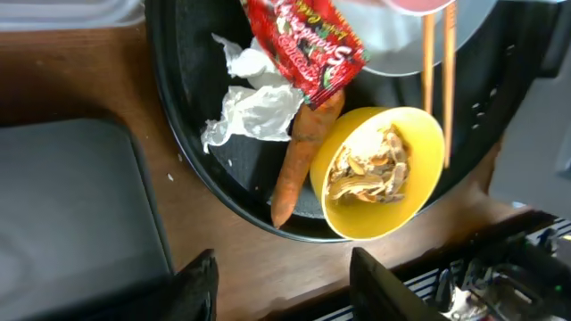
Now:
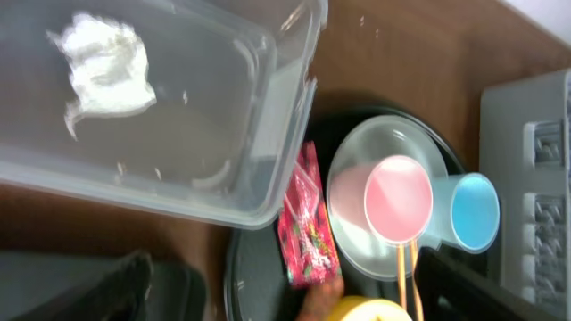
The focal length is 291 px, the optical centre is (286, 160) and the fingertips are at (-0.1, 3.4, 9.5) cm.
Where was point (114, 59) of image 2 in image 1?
out of view
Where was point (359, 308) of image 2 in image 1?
[371, 120]
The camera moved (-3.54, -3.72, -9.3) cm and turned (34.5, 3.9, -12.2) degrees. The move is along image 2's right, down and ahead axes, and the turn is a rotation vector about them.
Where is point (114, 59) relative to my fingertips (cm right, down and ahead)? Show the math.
Match in image 1: out of view, so can't triangulate
Depth ≈ 22.3 cm
Right of the camera ≈ -13.3 cm
Down from the camera ≈ -7.9 cm
From the fingertips = (right, down, depth) - fingertips = (-13.3, -7.9, 22.3) - (-0.1, 3.4, 9.5) = (-13.2, -11.3, 12.8) cm
If I closed now, would that point be between the fingertips? no
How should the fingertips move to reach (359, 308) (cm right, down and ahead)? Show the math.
Match in image 1: (371, 120)
Lens distortion: small, but the point shifts too little to triangulate reliably
Depth ≈ 28.8 cm
Right of the camera ≈ 7.4 cm
Down from the camera ≈ 14.8 cm
From the fingertips = (right, down, depth) - fingertips = (7.4, 14.8, 28.8) - (-0.1, 3.4, 9.5) = (7.5, 11.4, 19.3) cm
If I closed now, would that point be between the fingertips? no
